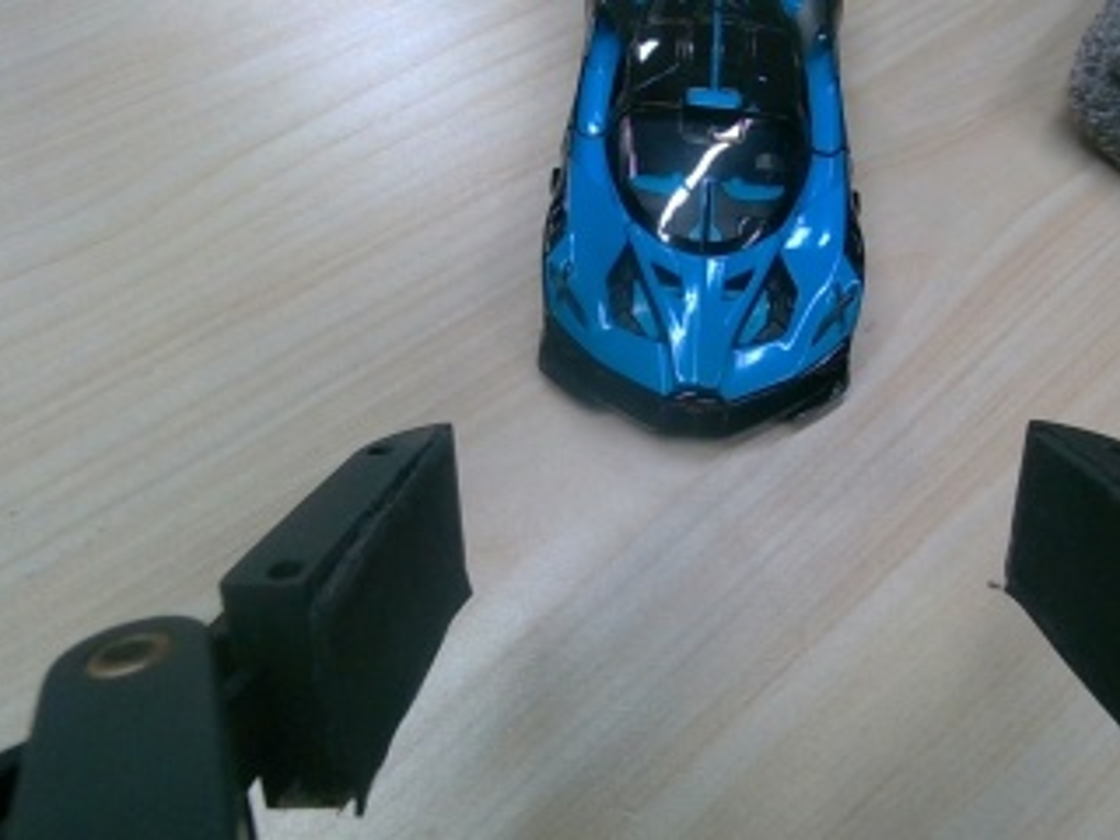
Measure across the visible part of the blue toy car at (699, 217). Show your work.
True size ~ 6.5 cm
Edge pixels: (547, 217), (855, 217)
Size in the image = 855 - 547 = 308 px
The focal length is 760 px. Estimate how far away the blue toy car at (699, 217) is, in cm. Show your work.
Distance = focal length * true size / size in the image = 760 * 6.5 / 308 = 16.0 cm
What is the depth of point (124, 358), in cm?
16.4
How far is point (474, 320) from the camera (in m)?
0.173
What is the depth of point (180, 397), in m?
0.161
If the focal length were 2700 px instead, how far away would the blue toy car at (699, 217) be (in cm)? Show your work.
Distance = focal length * true size / size in the image = 2700 * 6.5 / 308 = 57.0 cm
